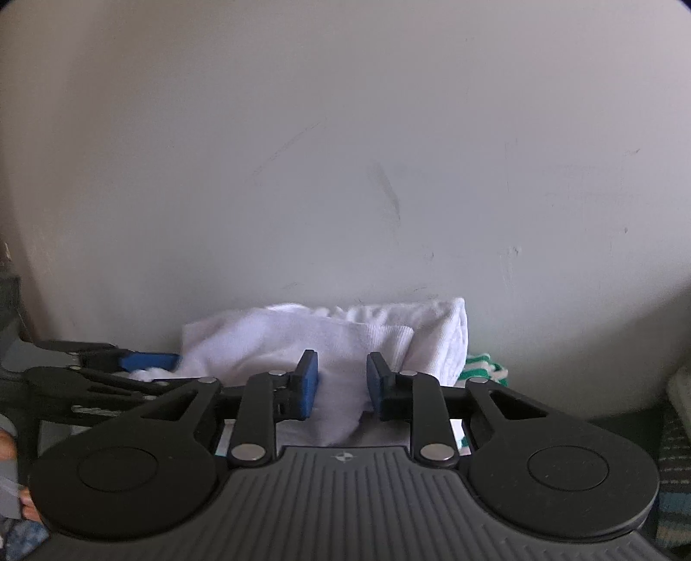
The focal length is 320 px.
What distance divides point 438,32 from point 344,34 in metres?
0.07

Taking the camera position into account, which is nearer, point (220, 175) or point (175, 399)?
point (175, 399)

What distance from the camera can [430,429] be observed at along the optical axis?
0.06 m

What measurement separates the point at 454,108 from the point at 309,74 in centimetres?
11.7

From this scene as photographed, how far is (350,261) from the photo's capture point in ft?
0.90

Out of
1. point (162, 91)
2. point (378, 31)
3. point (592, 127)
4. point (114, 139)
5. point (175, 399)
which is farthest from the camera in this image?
point (114, 139)

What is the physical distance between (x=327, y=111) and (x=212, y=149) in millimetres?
124

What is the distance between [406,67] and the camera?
19.1 centimetres

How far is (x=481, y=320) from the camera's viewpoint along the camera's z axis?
0.25 meters

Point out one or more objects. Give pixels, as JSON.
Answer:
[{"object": "white garment", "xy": [328, 341]}]

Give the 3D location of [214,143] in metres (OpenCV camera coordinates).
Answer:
(-0.129, -0.134, 0.268)

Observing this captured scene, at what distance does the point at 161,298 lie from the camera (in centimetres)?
37.0

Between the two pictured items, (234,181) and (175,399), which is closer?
(175,399)

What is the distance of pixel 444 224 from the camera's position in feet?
0.77

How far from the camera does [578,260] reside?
0.663ft

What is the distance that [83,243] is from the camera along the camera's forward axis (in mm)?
409

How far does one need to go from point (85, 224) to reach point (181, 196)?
0.27m

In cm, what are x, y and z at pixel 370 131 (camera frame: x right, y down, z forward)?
(1.6, -11.4, 22.3)
